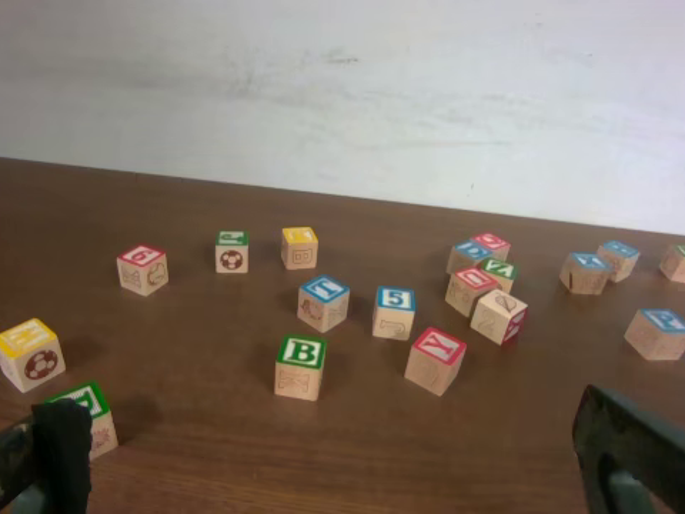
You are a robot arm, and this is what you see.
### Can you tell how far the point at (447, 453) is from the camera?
295 mm

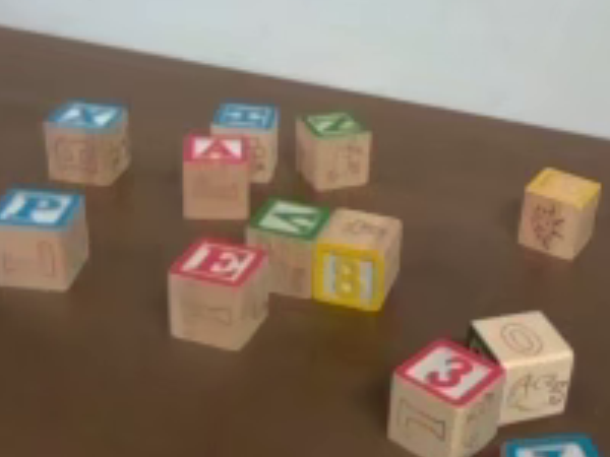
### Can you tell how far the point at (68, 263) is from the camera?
442 mm

